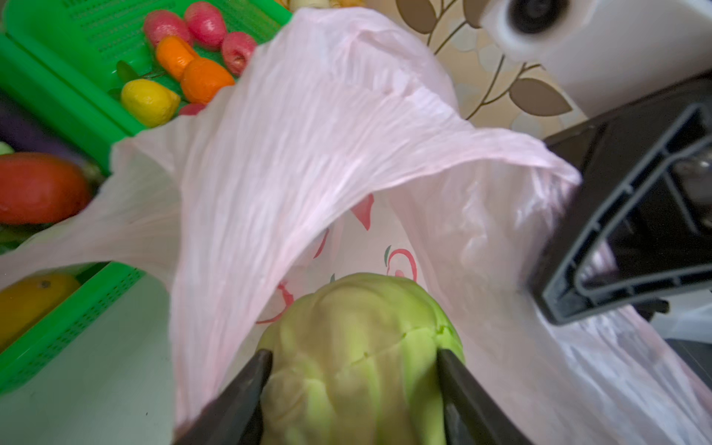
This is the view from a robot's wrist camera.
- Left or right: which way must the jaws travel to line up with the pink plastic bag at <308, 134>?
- Left, I think.
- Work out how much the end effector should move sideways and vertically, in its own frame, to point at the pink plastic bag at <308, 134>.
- Go 1.4 centimetres to the left and 7.6 centimetres up.
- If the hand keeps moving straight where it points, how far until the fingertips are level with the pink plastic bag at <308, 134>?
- About 2.0 centimetres along the axis.
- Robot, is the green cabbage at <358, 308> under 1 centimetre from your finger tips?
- No.
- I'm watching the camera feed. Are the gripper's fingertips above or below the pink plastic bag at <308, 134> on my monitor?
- The gripper's fingertips appear below the pink plastic bag at <308, 134> in the image.
